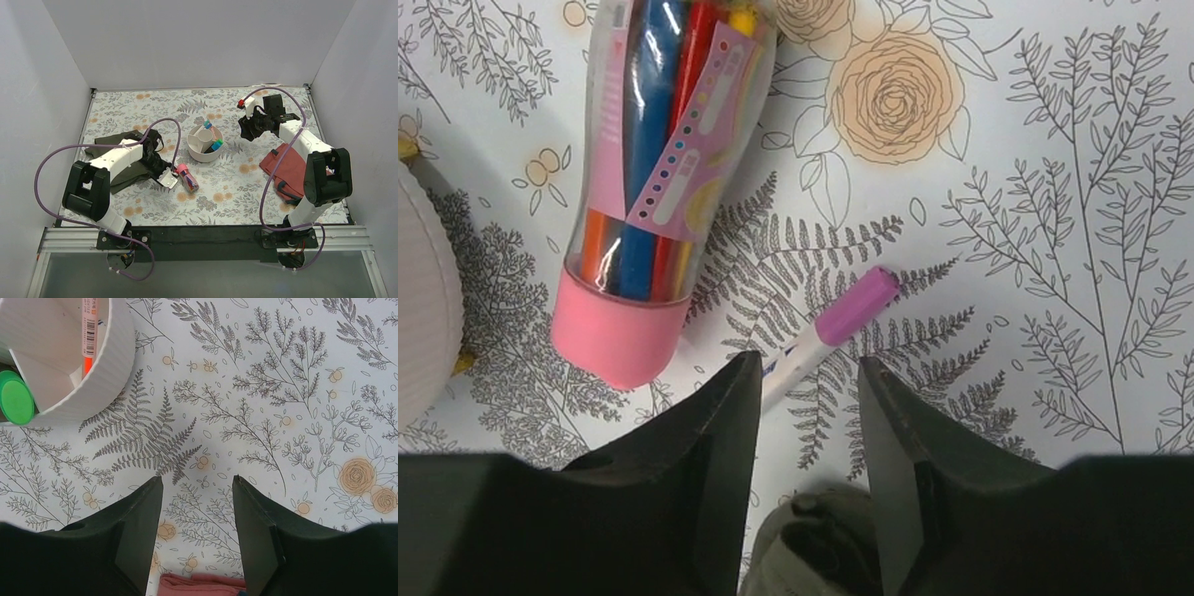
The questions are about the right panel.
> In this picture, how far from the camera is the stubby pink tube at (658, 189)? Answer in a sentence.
That's 5.7 inches.
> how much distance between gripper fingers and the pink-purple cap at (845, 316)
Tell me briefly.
Approximately 1.3 inches.
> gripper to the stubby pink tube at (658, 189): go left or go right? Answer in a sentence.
I'm going with left.
